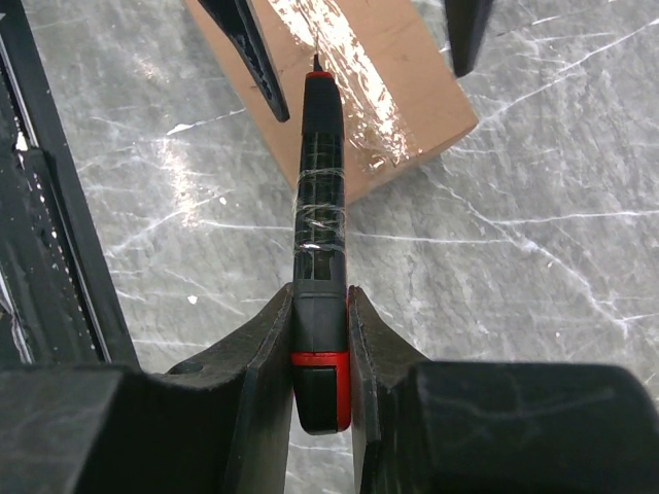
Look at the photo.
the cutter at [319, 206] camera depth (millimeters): 135
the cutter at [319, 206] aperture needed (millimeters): 16
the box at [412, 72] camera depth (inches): 13
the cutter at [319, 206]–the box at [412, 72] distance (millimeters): 242
